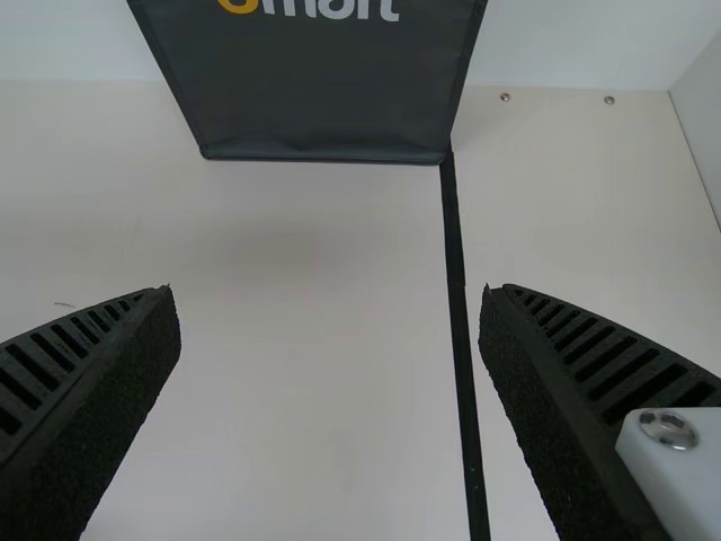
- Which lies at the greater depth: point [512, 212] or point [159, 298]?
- The farther one is point [512, 212].
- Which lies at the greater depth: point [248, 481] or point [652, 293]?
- The farther one is point [652, 293].
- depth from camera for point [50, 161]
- I'd say 52.6 centimetres.
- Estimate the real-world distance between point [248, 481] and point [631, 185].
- approx 54.2 centimetres
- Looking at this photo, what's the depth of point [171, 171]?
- 52.5 centimetres.
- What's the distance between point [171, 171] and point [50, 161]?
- Close to 14.9 centimetres.
